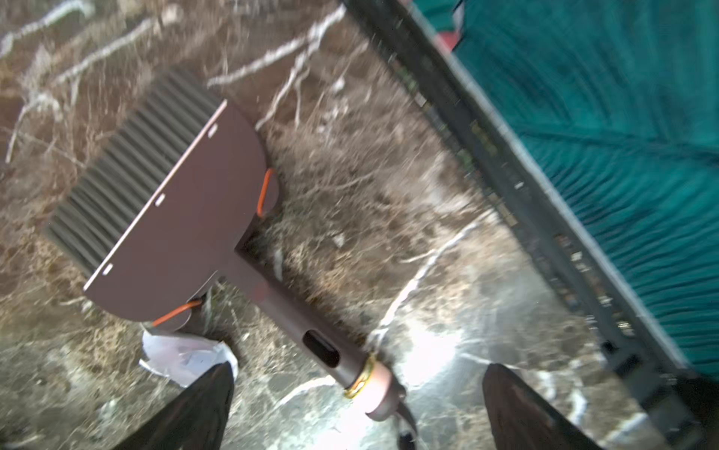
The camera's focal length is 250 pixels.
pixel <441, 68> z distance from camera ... 8.6 inches
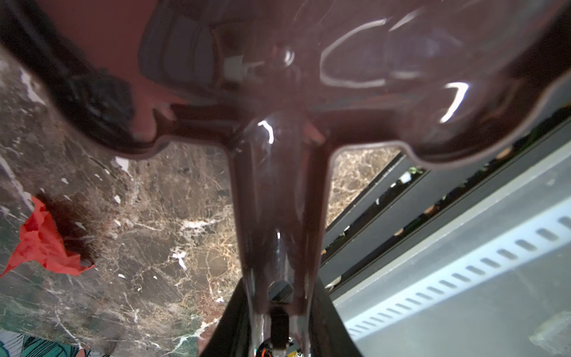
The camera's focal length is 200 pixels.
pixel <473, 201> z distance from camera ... 4.5 inches
